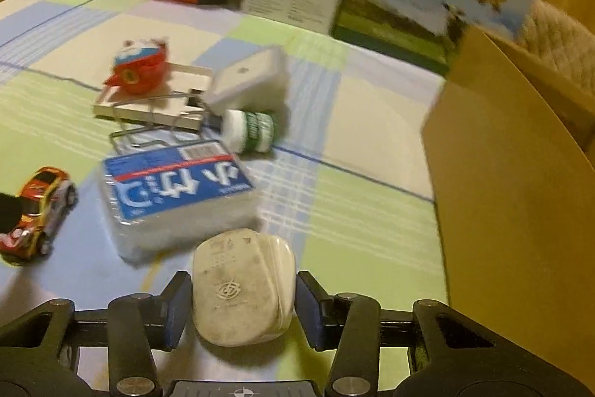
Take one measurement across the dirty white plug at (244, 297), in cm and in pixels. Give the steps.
Actual size ≈ 4.3 cm
Edge pixels: (241, 229), (247, 345)
Apparent size = √((247 − 241)² + (345 − 229)²) = 116 px
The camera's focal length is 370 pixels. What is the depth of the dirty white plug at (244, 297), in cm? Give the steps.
Distance from the camera = focal length × actual size / apparent size = 370 × 4.3 / 116 = 13.7 cm
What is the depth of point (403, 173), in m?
0.291
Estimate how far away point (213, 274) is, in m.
0.133
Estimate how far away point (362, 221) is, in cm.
24.4
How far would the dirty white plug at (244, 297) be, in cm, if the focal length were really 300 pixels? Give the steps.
Distance from the camera = focal length × actual size / apparent size = 300 × 4.3 / 116 = 11.1 cm
